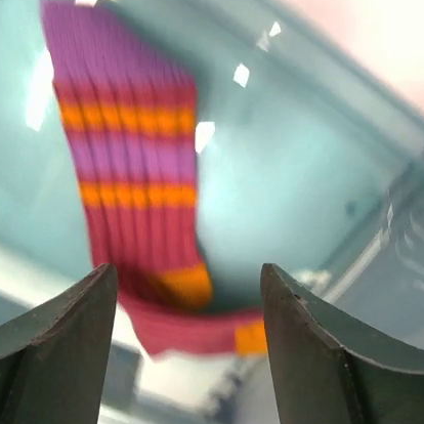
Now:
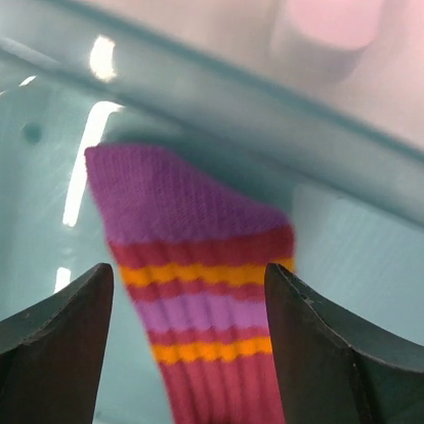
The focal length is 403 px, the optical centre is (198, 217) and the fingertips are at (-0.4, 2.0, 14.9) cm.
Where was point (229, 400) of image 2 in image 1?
[138, 244]
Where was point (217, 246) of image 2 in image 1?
[138, 95]
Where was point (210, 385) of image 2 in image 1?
[124, 228]
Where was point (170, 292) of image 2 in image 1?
[98, 134]
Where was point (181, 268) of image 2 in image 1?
[109, 113]
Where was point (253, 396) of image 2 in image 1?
[157, 242]
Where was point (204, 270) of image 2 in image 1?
[126, 116]
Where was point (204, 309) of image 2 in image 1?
[124, 153]
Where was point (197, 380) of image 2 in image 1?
[113, 217]
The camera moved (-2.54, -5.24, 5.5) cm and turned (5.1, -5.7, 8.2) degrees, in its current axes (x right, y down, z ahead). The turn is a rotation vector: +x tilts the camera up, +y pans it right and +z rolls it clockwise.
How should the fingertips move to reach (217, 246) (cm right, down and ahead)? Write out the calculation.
In image 1: (138, 95)
Lens distortion: small
Without the rotation = (138, 95) rotated by (-5.1, 5.7, -8.2) degrees = (166, 141)
Parallax in y = 141 - 246 = -105 px
Pixels from centre = 141 - 217 = -76 px
Depth = (focal length * move down - pixels from centre * move ahead) / parallax = (403 * (-5.24) - (-76) * 5.5) / (-105) = (-2111.72 - (-418)) / (-105) = -1693.72 / (-105) = 16.1 cm
Right of the camera = (x - centre x) * depth / focal length = (217 - 198) * 16.1 / 403 = 0.8 cm
Down from the camera = (y - centre y) * depth / focal length = (246 - 217) * 16.1 / 403 = 1.2 cm
Offset = (right, down, depth) - fingertips = (0.8, 1.2, 16.1) - (-0.4, 2.0, 14.9) = (1.2, -0.8, 1.2) cm
Is that point where the fingertips would close? maybe
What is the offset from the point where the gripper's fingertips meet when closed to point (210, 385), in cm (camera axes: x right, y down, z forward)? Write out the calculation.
In image 1: (124, 228)
Lens distortion: small
Without the rotation = (124, 228) rotated by (-5.1, 5.7, -8.2) degrees = (169, 271)
Parallax in y = 271 - 385 = -114 px
Pixels from centre = 271 - 217 = 54 px
Depth = (focal length * move down - pixels from centre * move ahead) / parallax = (403 * (-5.24) - 54 * 5.5) / (-114) = (-2111.72 - 297) / (-114) = -2408.72 / (-114) = 21.1 cm
Right of the camera = (x - centre x) * depth / focal length = (210 - 198) * 21.1 / 403 = 0.6 cm
Down from the camera = (y - centre y) * depth / focal length = (385 - 217) * 21.1 / 403 = 8.8 cm
Offset = (right, down, depth) - fingertips = (0.6, 8.8, 21.1) - (-0.4, 2.0, 14.9) = (1.0, 6.8, 6.2) cm
Is that point where the fingertips would close? no
